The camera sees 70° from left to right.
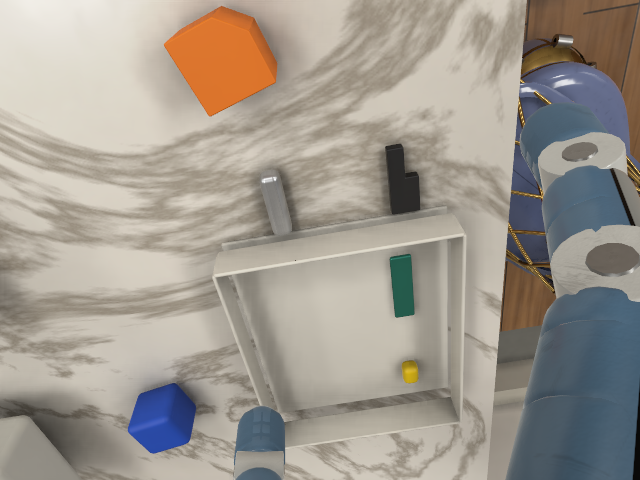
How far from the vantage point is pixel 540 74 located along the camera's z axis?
2.946 feet

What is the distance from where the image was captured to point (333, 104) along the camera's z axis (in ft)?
1.012

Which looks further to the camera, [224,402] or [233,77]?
[224,402]

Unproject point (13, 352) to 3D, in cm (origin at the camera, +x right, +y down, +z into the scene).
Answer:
(-27.9, 10.2, 41.7)

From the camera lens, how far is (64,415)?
470 millimetres

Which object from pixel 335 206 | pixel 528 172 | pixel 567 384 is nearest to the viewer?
pixel 567 384

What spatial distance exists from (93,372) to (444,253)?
34.5 cm

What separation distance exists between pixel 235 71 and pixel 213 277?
0.475 ft

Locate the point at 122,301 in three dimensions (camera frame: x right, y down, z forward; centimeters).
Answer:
(-16.9, 5.3, 39.1)

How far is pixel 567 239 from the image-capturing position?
0.079 meters

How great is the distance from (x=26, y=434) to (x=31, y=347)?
0.250 feet

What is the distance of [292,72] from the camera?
29.5 cm

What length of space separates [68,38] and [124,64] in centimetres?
3.3

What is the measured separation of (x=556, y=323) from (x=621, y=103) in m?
1.066

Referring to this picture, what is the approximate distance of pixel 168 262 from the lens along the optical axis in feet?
1.220

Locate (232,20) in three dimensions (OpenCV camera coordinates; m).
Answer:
(-0.047, -0.118, 0.245)

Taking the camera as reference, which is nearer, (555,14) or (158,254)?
(158,254)

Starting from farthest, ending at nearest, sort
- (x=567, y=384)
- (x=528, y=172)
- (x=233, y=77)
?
(x=528, y=172), (x=233, y=77), (x=567, y=384)

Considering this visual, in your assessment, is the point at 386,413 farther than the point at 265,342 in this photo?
Yes

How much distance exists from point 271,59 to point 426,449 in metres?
0.473

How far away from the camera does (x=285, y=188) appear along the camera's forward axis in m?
0.341

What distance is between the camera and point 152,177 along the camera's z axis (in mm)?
330

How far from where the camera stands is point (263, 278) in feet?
1.252
